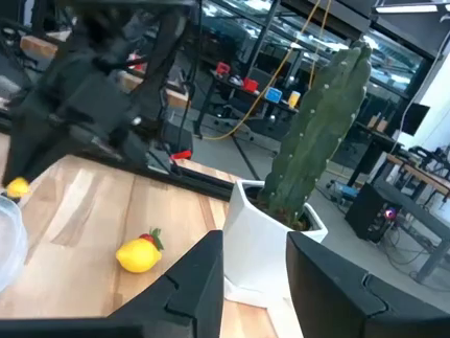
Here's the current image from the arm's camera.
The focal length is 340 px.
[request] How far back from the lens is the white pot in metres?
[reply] 0.438 meters
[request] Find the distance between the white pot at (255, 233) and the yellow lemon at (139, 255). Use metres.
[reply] 0.149 meters
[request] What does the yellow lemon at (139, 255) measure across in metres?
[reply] 0.045 meters
